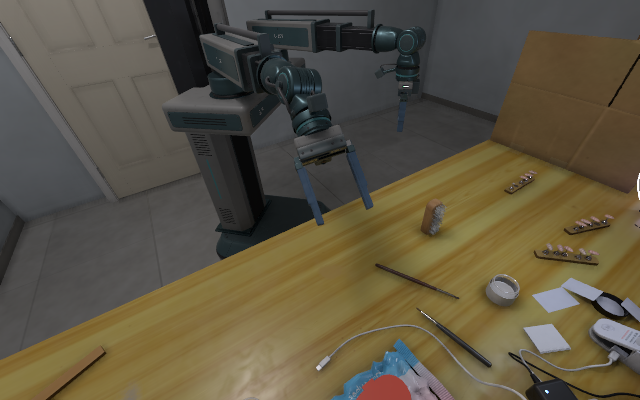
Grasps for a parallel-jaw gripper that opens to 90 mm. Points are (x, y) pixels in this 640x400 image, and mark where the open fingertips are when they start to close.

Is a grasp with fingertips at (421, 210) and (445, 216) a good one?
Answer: Yes

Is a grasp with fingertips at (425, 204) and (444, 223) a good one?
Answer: Yes

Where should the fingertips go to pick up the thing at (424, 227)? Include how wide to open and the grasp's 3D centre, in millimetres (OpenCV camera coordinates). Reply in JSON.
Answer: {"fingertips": [[420, 210], [446, 217]], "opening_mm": 58, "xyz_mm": [257, 32, 620]}

